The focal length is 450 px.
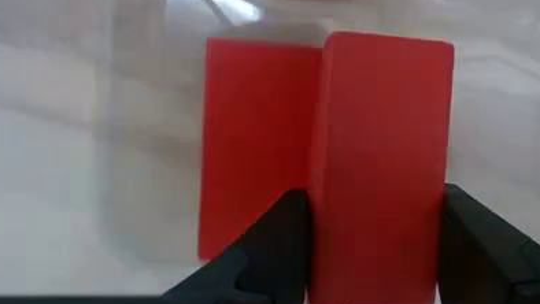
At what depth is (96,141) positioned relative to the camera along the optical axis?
0.143m

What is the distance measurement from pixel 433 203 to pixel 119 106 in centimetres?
9.7

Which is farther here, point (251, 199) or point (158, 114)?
point (158, 114)

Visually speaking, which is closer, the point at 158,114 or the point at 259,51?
the point at 259,51

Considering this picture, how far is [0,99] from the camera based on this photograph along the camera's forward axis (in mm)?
141

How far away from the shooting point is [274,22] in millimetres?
135

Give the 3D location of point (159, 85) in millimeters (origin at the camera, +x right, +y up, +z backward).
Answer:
(-33, 20, -139)

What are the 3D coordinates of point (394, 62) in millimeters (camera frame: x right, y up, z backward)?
(26, 19, -91)

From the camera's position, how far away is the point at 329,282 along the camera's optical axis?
92mm

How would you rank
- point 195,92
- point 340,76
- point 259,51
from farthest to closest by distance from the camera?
point 195,92
point 259,51
point 340,76

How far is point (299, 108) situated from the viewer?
11.7 cm

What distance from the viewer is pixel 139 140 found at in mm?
142

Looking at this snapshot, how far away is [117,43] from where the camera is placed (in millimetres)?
137

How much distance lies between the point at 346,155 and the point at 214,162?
41 mm

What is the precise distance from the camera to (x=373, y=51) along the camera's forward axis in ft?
0.297

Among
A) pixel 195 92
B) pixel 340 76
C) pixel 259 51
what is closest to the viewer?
pixel 340 76

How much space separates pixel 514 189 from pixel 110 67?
0.136 metres

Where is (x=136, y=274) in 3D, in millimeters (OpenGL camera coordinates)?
(-43, -39, -151)

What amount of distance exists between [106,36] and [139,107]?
0.075ft

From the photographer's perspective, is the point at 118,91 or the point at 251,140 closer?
the point at 251,140

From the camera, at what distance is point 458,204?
0.291 feet

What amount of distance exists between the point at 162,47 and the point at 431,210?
0.091 metres

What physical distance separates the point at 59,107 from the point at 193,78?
4.1cm
